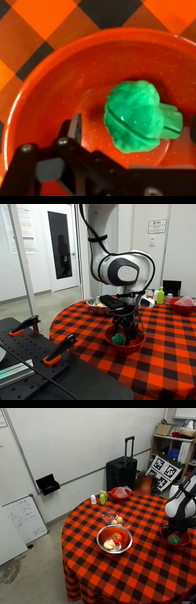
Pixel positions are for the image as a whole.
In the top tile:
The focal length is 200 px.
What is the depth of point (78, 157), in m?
0.098
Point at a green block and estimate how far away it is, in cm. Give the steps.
Pixel: (135, 117)
Edge pixels: (125, 81), (156, 147)
Apparent size = sqrt((156 - 125)^2 + (147 - 81)^2) = 73 px
Actual size ≈ 5.1 cm
Distance = focal length * actual size / apparent size = 200 * 5.1 / 73 = 14.0 cm
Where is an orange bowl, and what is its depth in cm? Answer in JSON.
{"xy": [92, 57], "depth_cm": 14.0}
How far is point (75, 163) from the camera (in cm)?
9.6
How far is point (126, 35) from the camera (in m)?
0.119
